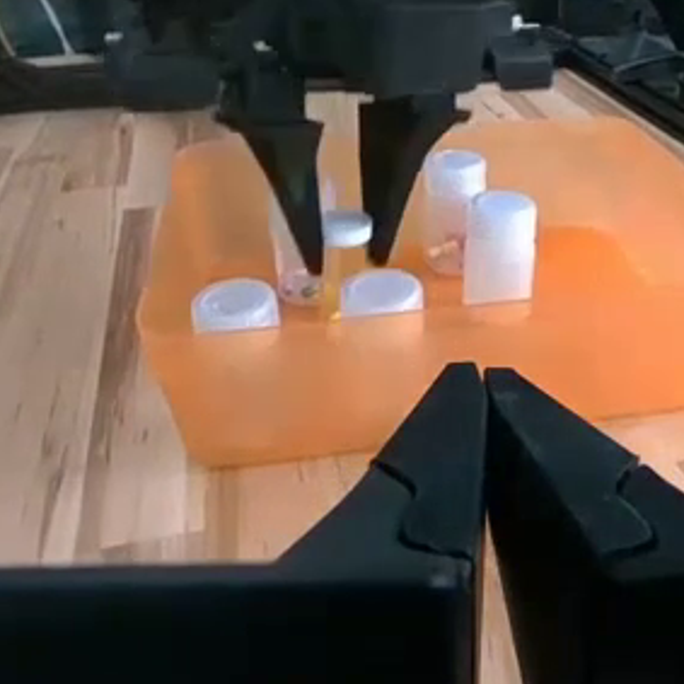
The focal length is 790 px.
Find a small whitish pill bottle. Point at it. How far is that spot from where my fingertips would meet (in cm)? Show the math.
Where the fingertips would meet: pixel (490, 395), depth ≈ 10.9 cm
Small whitish pill bottle: pixel (503, 211), depth ≈ 36.1 cm
Ahead = object depth - fingertip depth = 36.1 - 10.9 = 25.2 cm
Right of the fingertips ≈ 3.1 cm
Down from the fingertips ≈ -4.2 cm
Straight-line distance = √(ahead² + right² + down²) = √(25.2² + 3.1² + (-4.2)²) = 25.7 cm
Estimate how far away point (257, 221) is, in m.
0.438
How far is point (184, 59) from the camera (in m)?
0.277
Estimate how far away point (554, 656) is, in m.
0.071
